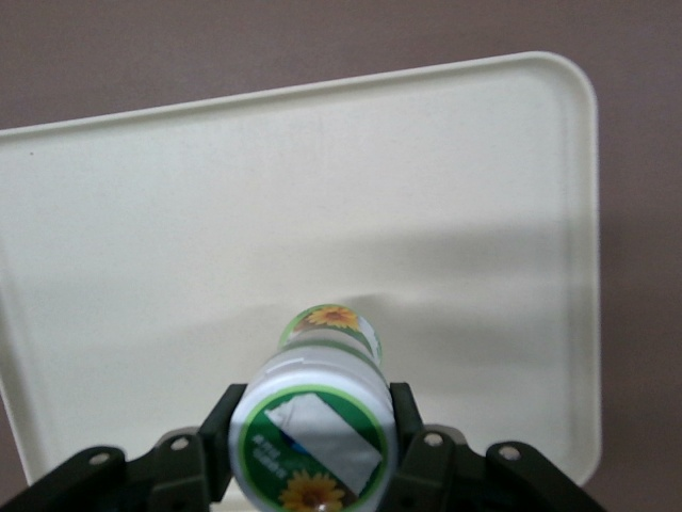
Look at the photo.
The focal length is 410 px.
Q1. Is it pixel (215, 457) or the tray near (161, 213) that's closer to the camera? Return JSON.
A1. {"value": "pixel (215, 457)"}

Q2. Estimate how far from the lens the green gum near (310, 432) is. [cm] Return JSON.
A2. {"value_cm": 12.5}

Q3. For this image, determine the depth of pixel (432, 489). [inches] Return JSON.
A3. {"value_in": 3.1}

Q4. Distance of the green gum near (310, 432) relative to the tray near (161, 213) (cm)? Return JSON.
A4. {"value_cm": 18.4}

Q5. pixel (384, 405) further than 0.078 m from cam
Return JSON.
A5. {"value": true}

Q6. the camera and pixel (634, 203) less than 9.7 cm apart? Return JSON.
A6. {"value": false}

